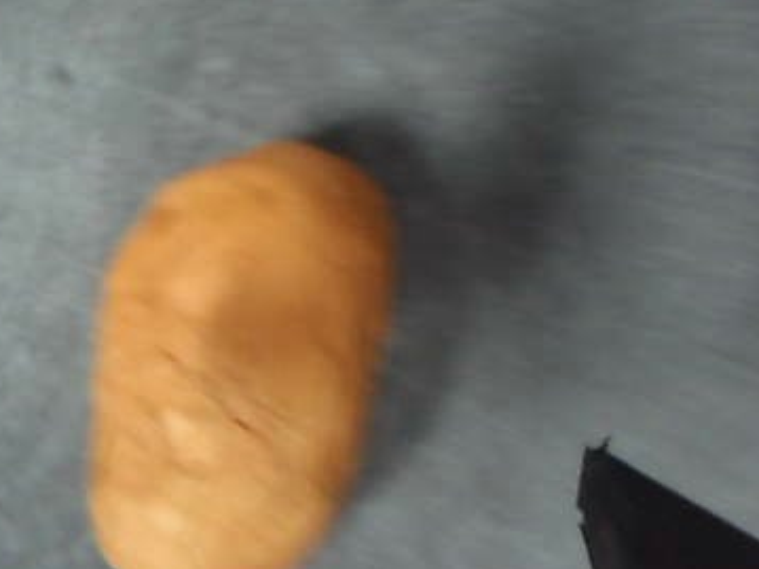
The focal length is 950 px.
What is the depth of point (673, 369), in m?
0.182
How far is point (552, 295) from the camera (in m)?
0.189
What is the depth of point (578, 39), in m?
0.186
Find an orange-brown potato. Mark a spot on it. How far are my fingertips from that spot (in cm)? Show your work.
Where the fingertips would meet: pixel (263, 486), depth ≈ 12.3 cm
Orange-brown potato: pixel (235, 371), depth ≈ 16.3 cm
Forward = object depth - fingertip depth = 16.3 - 12.3 = 4.0 cm
Right of the fingertips ≈ -0.5 cm
Down from the fingertips ≈ -1.0 cm
Total distance = √(forward² + right² + down²) = √(4.0² + (-0.5)² + (-1.0)²) = 4.2 cm
